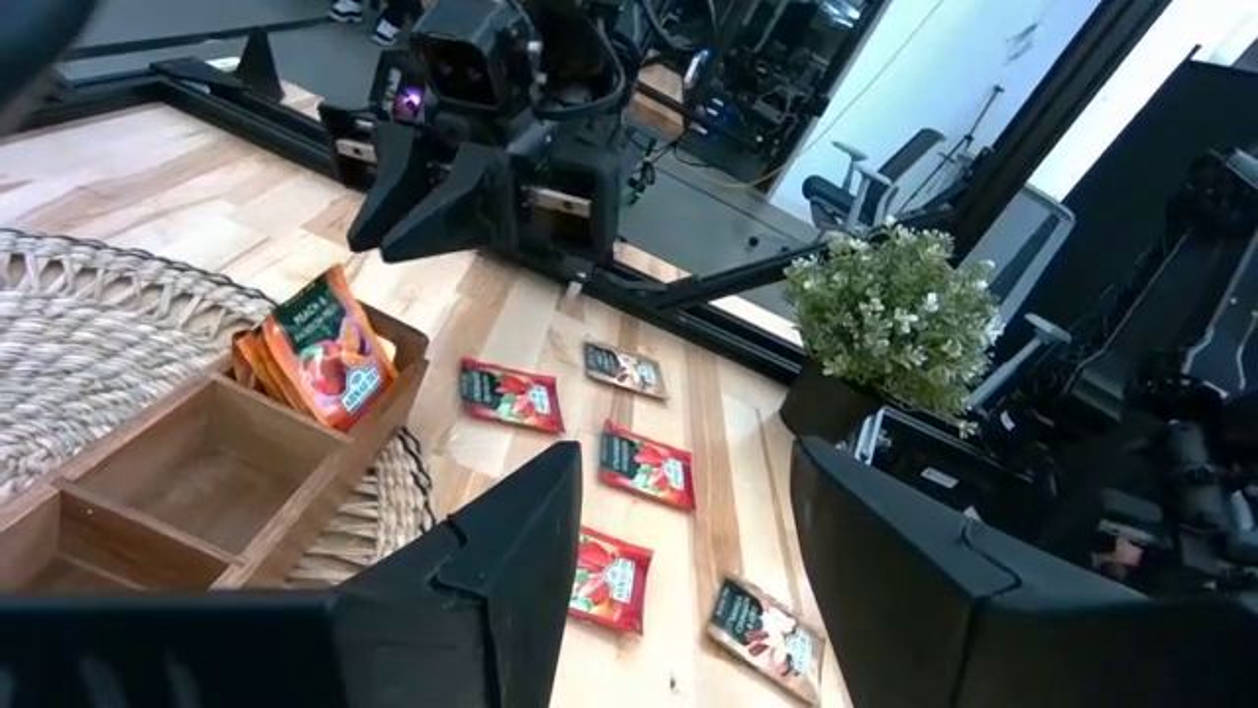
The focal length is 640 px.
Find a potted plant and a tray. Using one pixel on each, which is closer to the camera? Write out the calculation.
Potted plant: pixel (893, 307), depth ≈ 52.2 cm
Tray: pixel (189, 508), depth ≈ 28.2 cm
Comparison: 28.2 < 52.2
Answer: tray
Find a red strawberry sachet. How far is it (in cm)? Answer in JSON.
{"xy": [614, 563], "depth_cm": 37.8}
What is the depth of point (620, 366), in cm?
57.2
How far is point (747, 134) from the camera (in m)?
2.38
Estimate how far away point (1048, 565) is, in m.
0.06
